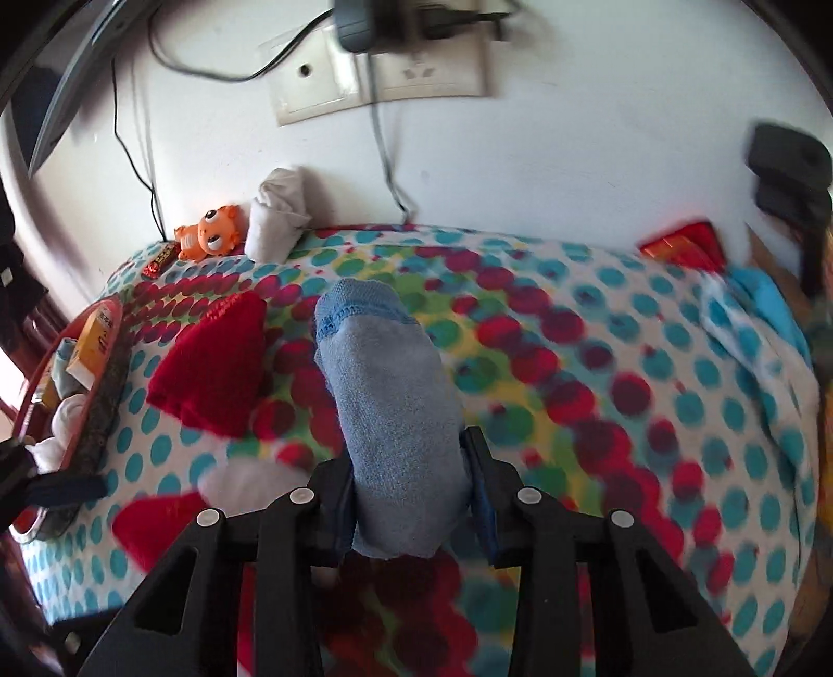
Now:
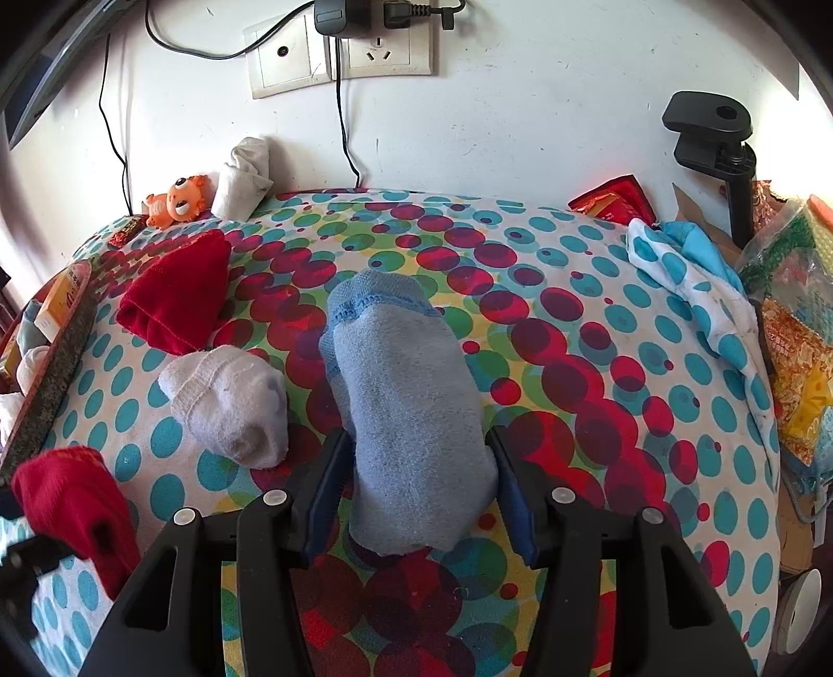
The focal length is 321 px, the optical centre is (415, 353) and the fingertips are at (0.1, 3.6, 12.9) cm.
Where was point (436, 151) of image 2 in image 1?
[492, 185]
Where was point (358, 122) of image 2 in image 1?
[401, 152]
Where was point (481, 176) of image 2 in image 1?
[544, 213]
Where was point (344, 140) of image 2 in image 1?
[386, 172]
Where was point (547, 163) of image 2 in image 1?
[615, 200]
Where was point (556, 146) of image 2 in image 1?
[625, 181]
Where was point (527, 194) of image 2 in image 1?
[593, 234]
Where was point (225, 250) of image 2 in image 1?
[259, 314]
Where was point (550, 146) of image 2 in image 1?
[618, 180]
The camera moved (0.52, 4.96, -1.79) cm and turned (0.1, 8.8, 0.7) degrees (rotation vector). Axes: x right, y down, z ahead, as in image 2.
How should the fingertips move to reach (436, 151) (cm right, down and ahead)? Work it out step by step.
Match in image 1: (492, 185)
Lens distortion: too large to triangulate
Depth by eye ≈ 24.4 cm
Right of the camera ≈ 1.8 cm
Down from the camera ≈ -18.0 cm
Offset = (right, down, depth) - fingertips = (1.8, -18.0, 24.4) - (0.1, 3.6, 12.9) = (1.7, -21.6, 11.5) cm
Between the fingers? no
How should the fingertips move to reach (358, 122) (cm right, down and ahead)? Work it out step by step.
Match in image 1: (401, 152)
Lens distortion: too large to triangulate
Depth by eye ≈ 22.9 cm
Right of the camera ≈ -5.1 cm
Down from the camera ≈ -20.7 cm
Offset = (right, down, depth) - fingertips = (-5.1, -20.7, 22.9) - (0.1, 3.6, 12.9) = (-5.2, -24.3, 10.0) cm
Between the fingers? no
